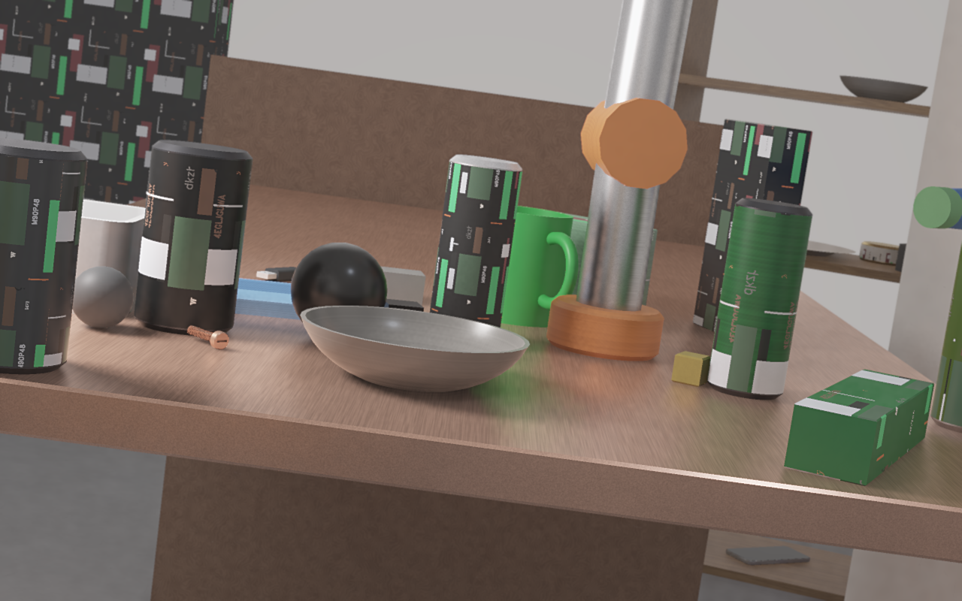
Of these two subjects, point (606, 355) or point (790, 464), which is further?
point (606, 355)

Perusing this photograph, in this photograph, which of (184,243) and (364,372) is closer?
(364,372)

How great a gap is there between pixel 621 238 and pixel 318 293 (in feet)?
0.794

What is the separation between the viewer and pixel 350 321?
1026mm

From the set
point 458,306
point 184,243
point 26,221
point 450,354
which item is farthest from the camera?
point 458,306

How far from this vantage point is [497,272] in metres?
1.133

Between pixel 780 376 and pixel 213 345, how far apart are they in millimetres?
386

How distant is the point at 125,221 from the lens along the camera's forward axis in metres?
1.051

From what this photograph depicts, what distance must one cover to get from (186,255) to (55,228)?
178mm

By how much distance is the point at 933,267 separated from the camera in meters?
2.101

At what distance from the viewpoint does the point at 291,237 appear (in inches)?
65.15

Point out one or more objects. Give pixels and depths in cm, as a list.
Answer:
- block (691, 369): 109.9 cm

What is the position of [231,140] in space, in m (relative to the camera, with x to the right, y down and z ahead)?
(-0.351, -0.225, 2.219)

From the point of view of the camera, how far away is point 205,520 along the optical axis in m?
2.295

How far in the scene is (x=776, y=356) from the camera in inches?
42.41

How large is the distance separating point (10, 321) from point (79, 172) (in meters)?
0.088

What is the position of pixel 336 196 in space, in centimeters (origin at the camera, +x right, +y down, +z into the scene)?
(-20.4, -14.7, 222.7)

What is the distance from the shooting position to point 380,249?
1.657 meters
